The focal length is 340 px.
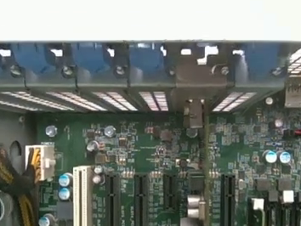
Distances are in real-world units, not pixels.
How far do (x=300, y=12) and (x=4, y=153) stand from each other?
0.157m

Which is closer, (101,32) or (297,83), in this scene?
(101,32)

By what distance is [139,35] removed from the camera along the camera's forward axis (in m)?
0.091

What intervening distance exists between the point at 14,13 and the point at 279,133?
0.627 ft

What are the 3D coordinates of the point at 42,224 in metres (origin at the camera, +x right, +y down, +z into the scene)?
(-0.075, 0.077, 0.231)

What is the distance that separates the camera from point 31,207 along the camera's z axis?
0.226 metres

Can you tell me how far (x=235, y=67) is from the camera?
129mm

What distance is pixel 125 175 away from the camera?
238 millimetres

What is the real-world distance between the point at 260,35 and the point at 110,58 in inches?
2.37

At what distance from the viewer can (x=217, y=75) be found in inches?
5.13

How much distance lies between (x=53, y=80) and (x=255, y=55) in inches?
3.03

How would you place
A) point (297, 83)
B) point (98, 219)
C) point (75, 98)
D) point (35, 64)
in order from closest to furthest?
point (35, 64) < point (75, 98) < point (297, 83) < point (98, 219)

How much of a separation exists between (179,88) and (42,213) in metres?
0.159

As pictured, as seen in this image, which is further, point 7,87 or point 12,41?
point 7,87

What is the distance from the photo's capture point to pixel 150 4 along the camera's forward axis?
9.1 centimetres

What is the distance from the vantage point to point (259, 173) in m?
0.230

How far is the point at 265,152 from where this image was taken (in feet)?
0.752

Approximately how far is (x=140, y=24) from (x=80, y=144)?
0.541 ft

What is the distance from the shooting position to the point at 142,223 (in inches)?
9.10

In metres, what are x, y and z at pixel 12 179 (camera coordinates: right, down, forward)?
(-0.072, 0.035, 0.179)

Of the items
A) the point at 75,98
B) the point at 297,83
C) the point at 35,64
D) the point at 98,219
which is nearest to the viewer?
the point at 35,64

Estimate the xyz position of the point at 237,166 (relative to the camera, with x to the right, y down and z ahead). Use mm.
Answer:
(62, 38, 232)

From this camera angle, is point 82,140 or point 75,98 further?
point 82,140
